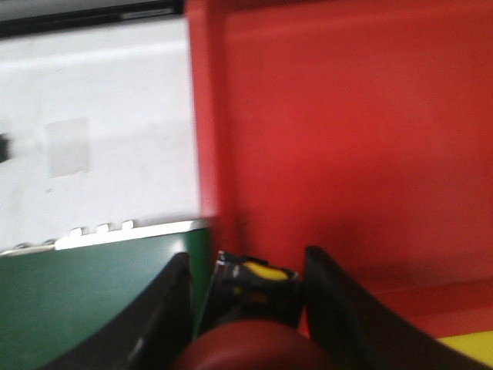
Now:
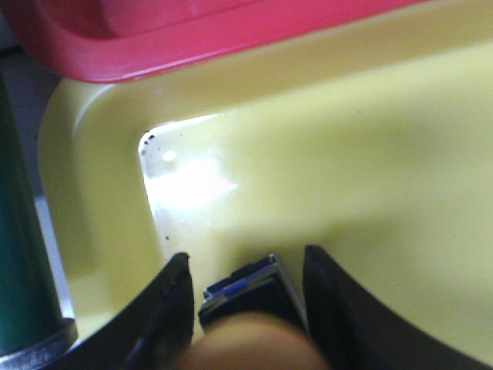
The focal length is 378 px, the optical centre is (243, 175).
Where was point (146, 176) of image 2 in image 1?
out of view
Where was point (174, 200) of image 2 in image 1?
out of view
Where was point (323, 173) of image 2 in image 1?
out of view
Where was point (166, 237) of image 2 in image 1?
out of view
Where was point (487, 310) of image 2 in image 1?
out of view
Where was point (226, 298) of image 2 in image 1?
moved
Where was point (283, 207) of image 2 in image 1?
out of view
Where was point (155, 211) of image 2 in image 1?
out of view
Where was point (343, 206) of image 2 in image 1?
out of view
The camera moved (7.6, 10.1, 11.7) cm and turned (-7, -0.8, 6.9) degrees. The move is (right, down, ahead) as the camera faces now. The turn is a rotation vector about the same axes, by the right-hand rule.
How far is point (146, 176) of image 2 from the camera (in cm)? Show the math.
In image 1: out of view, so can't triangulate
Depth by eye ≈ 15.7 cm
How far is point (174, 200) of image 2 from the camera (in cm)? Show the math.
In image 1: out of view, so can't triangulate
Depth by eye ≈ 15.6 cm
